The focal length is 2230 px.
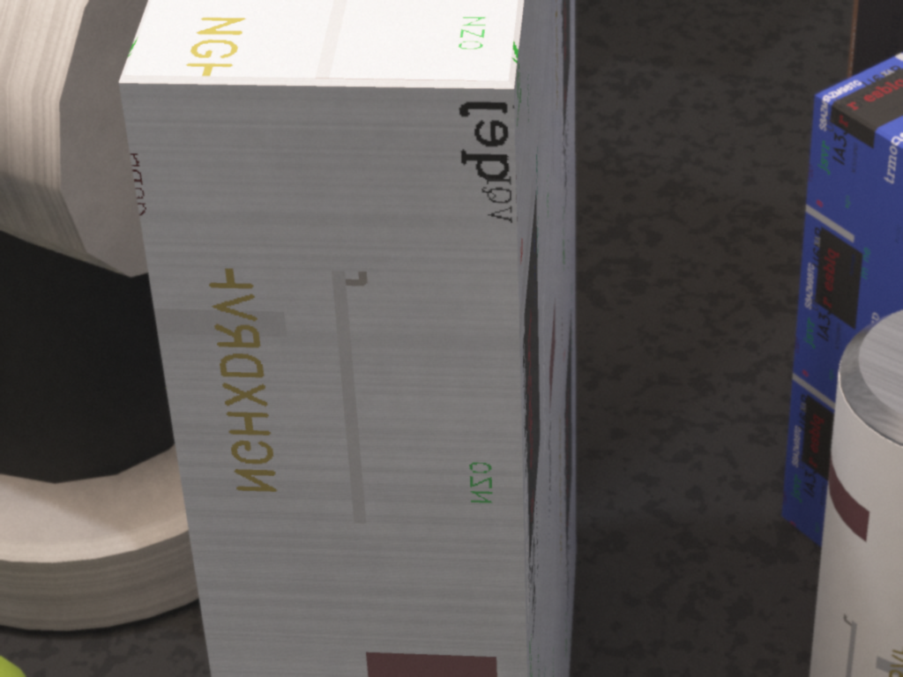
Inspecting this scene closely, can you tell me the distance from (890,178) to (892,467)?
0.090 m

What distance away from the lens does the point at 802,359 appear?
0.617 meters

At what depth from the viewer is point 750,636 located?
623 mm

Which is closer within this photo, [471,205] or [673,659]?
[471,205]

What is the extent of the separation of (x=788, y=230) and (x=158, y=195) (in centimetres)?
46.7

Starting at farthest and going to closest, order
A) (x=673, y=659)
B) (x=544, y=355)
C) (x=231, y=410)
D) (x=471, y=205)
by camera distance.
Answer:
(x=673, y=659) → (x=544, y=355) → (x=231, y=410) → (x=471, y=205)

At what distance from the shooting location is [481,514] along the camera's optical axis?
36.4cm

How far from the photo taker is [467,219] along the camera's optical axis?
0.326 meters

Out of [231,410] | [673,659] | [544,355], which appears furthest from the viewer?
[673,659]

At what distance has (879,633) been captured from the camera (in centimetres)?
52.8

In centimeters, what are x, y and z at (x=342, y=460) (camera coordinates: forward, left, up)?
(35.9, 1.8, -2.0)

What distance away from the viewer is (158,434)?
63.4 centimetres

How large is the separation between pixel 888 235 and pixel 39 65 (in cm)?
21.4

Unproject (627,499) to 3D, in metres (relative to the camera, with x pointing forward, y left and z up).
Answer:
(0.667, -0.053, -0.048)

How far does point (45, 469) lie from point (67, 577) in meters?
0.033

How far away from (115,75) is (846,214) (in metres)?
0.189

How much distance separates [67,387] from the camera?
0.609m

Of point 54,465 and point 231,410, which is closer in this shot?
point 231,410

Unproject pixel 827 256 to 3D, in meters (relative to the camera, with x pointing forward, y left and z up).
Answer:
(0.588, -0.099, 0.022)

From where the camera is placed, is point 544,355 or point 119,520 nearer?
point 544,355

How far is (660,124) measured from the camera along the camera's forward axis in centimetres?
81.9

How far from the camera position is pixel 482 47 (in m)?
0.318

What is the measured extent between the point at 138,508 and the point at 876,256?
0.213m
